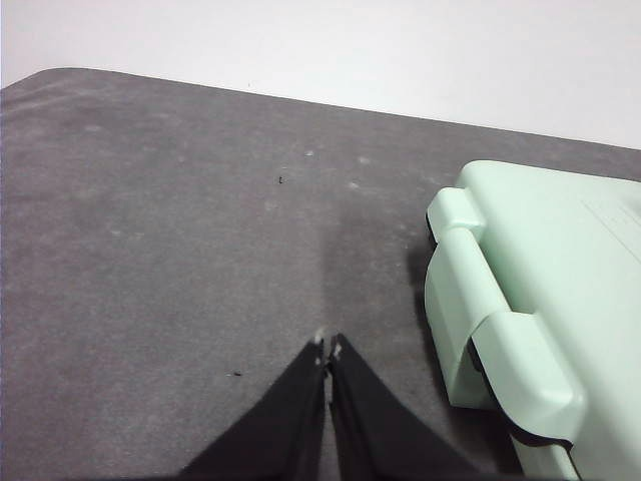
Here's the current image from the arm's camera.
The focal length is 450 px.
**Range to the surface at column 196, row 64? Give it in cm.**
Roughly 64.0 cm.

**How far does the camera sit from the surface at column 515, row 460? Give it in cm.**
Roughly 23.3 cm.

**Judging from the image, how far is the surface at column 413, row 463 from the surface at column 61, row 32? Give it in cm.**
Roughly 72.5 cm.

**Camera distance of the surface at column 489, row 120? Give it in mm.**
Roughly 705 mm.

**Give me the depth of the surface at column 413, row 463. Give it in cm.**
Roughly 6.7 cm.

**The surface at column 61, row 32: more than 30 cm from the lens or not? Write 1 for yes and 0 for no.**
1

